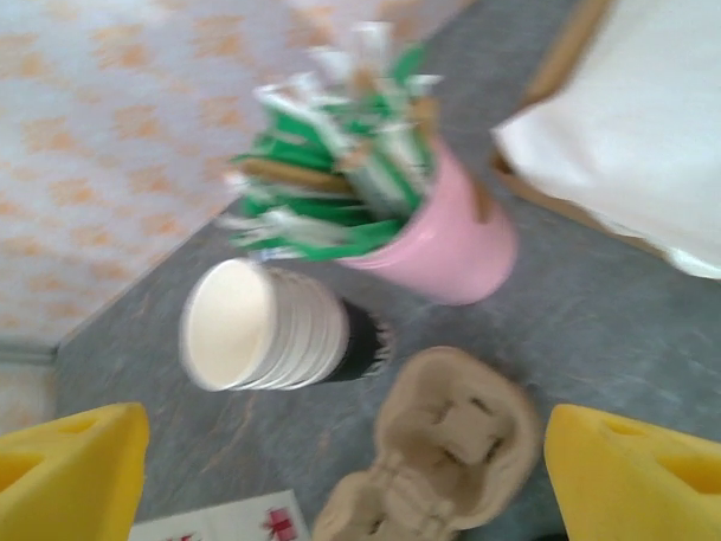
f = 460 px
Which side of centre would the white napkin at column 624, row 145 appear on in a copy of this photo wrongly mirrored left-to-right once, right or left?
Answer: Left
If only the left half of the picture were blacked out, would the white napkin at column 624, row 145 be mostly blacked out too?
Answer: No
